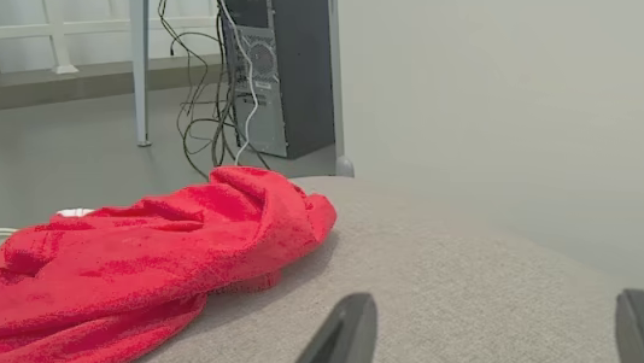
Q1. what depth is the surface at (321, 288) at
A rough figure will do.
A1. 14 inches

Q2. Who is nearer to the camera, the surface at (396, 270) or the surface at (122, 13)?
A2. the surface at (396, 270)

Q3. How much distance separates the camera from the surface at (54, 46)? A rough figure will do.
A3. 82 inches

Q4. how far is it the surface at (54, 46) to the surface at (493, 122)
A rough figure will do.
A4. 65 inches

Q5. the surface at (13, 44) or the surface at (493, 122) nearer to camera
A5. the surface at (493, 122)

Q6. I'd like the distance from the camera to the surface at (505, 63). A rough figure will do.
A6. 29 inches

